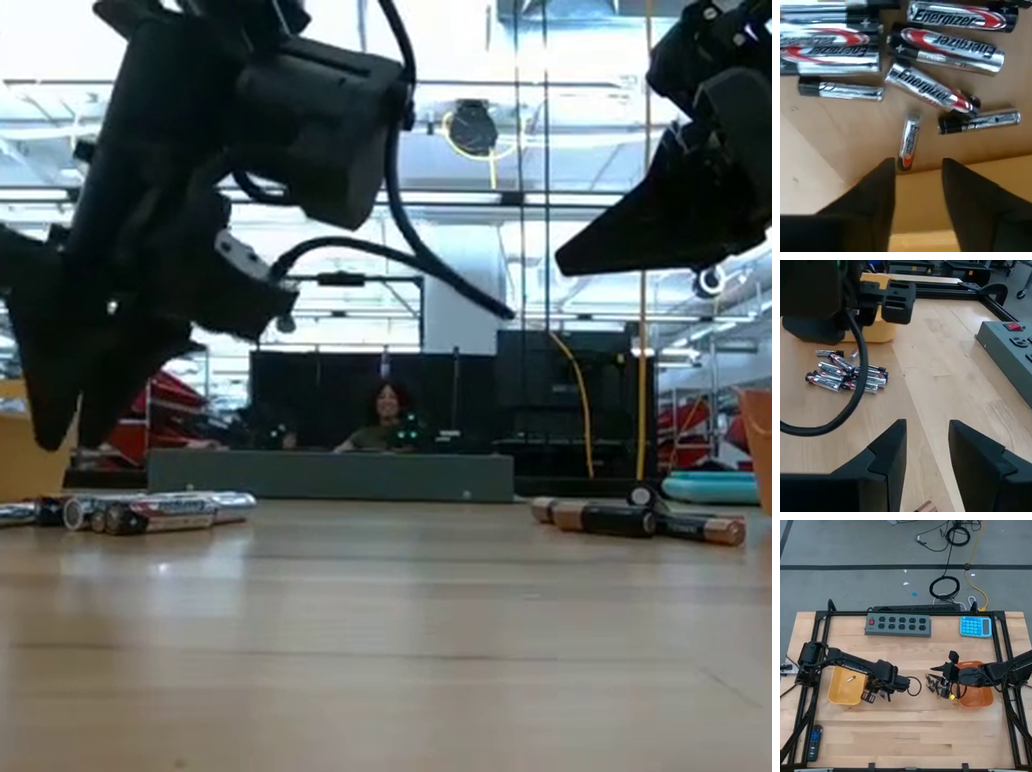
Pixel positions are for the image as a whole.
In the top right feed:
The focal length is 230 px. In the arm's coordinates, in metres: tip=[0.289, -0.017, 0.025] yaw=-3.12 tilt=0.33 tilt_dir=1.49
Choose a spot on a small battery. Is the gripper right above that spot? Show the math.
Small battery: at (909, 140)
Going straight down, the gripper lands at: (922, 125)
Gap right in the image: about -0.007 m
Gap up in the image: about -0.009 m
Image right, in the arm's axes = (cos(yaw), sin(yaw)) = (cos(-3.12), sin(-3.12)) = (-1.000, -0.022)
Image up, in the arm's axes = (-sin(yaw), cos(yaw)) = (0.022, -1.000)
Move = gap right * image right + gap up * image up = -0.007 * (-1.000, -0.022) + (-0.009) * (0.022, -1.000) = (0.007, 0.009) m
Target = tip + move = (0.289, -0.017) + (0.007, 0.009) = (0.296, -0.008) m
Length of the move = sqrt(0.007^2 + 0.009^2) = 0.011 m
Lined up (within 0.02 m)? 0.011 < 0.02, so yes
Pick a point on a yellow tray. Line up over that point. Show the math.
Yellow tray: at (1027, 189)
Going straight down, the gripper lands at: (922, 125)
Gap right in the image: about 0.052 m
Gap up in the image: about -0.010 m
Image right, in the arm's axes = (cos(yaw), sin(yaw)) = (cos(-3.12), sin(-3.12)) = (-1.000, -0.022)
Image up, in the arm's axes = (-sin(yaw), cos(yaw)) = (0.022, -1.000)
Move = gap right * image right + gap up * image up = 0.052 * (-1.000, -0.022) + (-0.010) * (0.022, -1.000) = (-0.052, 0.009) m
Target = tip + move = (0.289, -0.017) + (-0.052, 0.009) = (0.237, -0.008) m
Length of the move = sqrt((-0.052)^2 + 0.009^2) = 0.053 m
Already lined up (within 0.02 m)? 0.053 >= 0.02, so no
